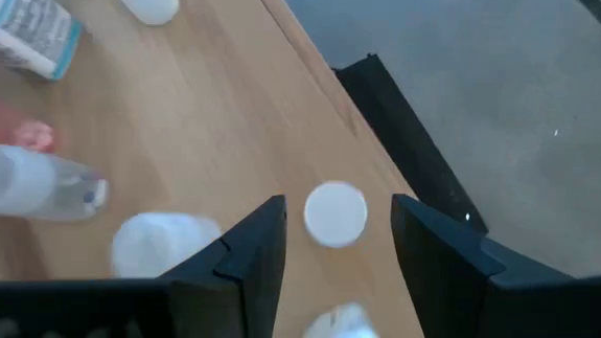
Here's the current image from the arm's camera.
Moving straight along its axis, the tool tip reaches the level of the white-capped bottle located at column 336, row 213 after 7 cm.
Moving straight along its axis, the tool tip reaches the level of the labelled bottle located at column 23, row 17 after 11 cm.
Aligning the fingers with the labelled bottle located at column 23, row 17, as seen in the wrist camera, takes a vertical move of 6 cm up.
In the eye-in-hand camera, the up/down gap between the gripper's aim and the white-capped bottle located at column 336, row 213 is 5 cm down.
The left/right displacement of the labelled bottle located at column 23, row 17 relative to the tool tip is 18 cm to the left.
